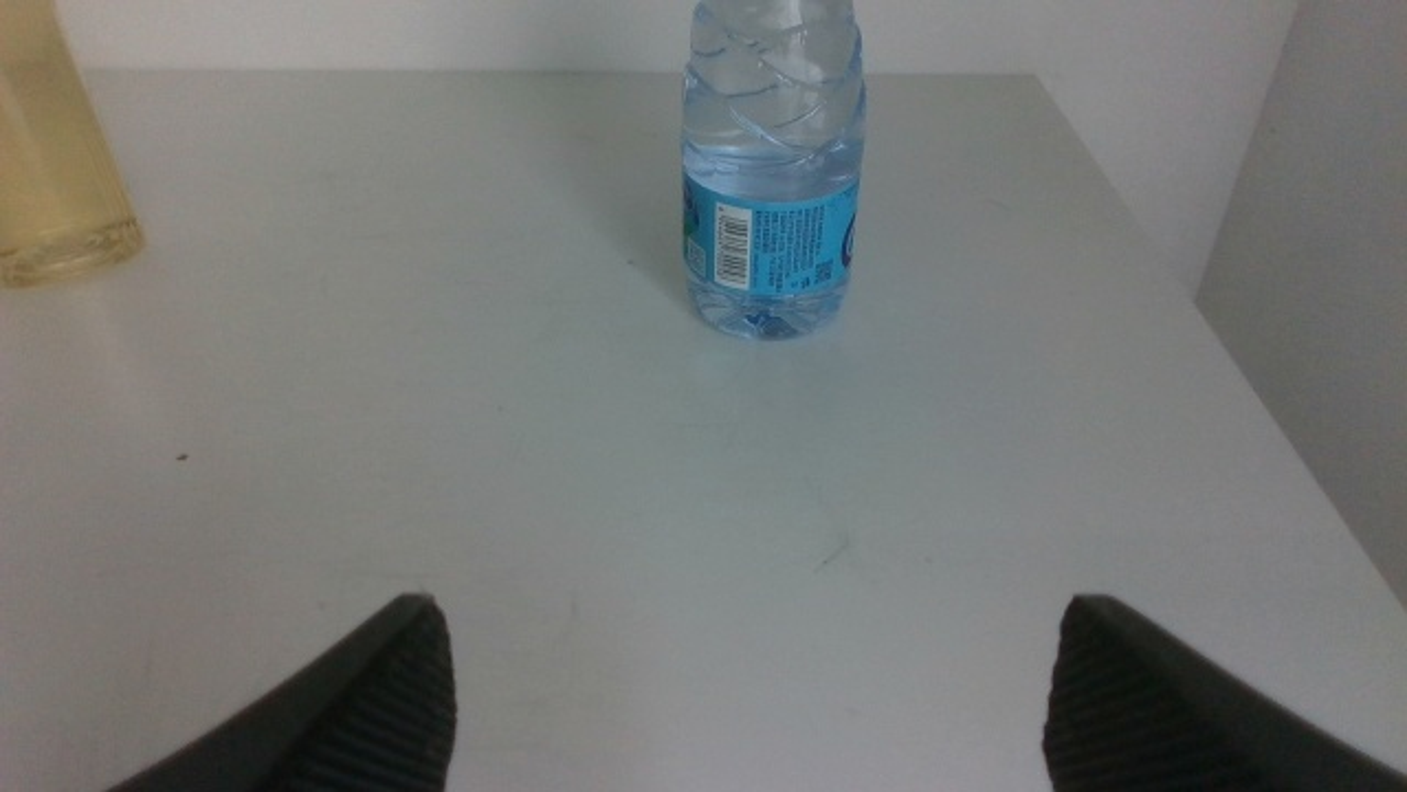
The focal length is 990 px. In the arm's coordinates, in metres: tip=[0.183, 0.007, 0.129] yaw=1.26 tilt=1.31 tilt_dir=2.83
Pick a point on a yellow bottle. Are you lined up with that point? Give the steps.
Yellow bottle: at (53, 152)
Going straight down, the gripper lands: below the picture
Offset right in the picture ≈ -0.266 m
Offset up in the picture ≈ 0.300 m
Picture right, in the arm's axes = (cos(yaw), sin(yaw)) = (cos(1.26), sin(1.26)) = (0.306, 0.952)
Picture up, in the arm's axes = (-sin(yaw), cos(yaw)) = (-0.952, 0.306)
Move = offset right × picture right + offset up × picture up = -0.266 × (0.306, 0.952) + 0.300 × (-0.952, 0.306) = (-0.367, -0.161) m
New position = tip + move = (0.183, 0.007) + (-0.367, -0.161) = (-0.184, -0.154) m
Distance to move = √((-0.367)² + (-0.161)²) = 0.401 m
Lined up (within 0.02 m)? 0.401 ≥ 0.02, so no
